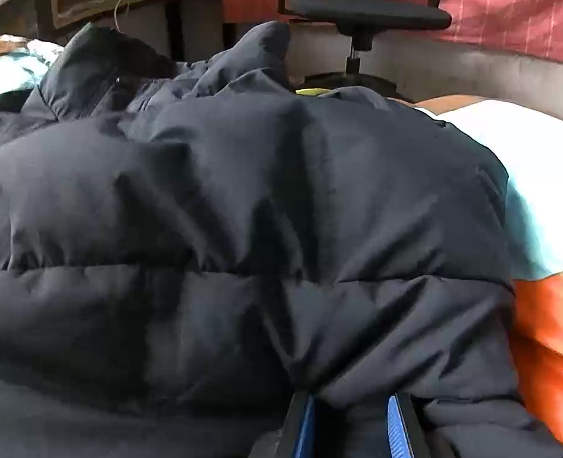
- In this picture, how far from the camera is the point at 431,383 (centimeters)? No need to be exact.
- 9 cm
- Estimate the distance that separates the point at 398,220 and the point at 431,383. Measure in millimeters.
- 52 mm
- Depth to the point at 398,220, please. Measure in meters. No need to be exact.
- 0.11 m
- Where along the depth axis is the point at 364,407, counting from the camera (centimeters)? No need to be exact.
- 10 cm
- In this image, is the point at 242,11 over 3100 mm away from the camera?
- no
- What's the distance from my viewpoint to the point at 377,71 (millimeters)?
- 1493 mm
